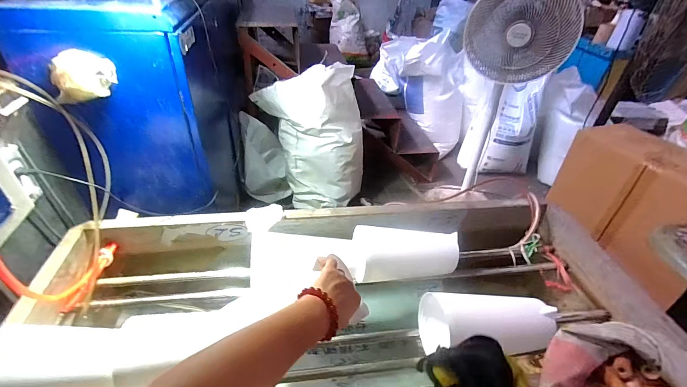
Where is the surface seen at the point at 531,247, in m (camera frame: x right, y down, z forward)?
(0.513, 0.147, 0.919)

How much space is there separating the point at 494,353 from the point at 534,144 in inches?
79.02

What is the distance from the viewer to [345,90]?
4.347 feet

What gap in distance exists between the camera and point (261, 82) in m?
1.337

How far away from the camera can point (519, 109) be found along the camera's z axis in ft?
5.992

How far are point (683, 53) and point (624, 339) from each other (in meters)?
1.049

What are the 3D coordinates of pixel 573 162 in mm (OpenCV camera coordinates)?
(770, -104, 1129)

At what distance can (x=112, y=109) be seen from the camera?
71.8 centimetres

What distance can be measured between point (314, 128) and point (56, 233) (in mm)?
826

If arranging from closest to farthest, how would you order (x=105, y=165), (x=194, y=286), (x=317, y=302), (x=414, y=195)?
(x=317, y=302) → (x=105, y=165) → (x=194, y=286) → (x=414, y=195)

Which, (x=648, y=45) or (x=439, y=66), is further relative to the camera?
(x=439, y=66)

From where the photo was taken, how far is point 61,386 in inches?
22.54

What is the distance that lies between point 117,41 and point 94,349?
0.598m

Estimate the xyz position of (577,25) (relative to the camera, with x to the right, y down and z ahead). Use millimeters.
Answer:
(735, -528, 1058)

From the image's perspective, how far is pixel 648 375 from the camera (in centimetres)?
53.2

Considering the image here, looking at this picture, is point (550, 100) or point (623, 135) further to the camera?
point (550, 100)

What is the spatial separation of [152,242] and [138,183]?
159 millimetres

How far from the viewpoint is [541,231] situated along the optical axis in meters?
0.968

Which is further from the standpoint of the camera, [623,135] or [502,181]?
[502,181]

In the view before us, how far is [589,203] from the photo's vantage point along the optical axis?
3.568 feet

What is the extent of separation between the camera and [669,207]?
86.6 cm

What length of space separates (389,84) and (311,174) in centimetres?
96.5

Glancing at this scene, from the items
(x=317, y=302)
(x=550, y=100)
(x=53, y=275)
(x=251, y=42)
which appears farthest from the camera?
(x=550, y=100)
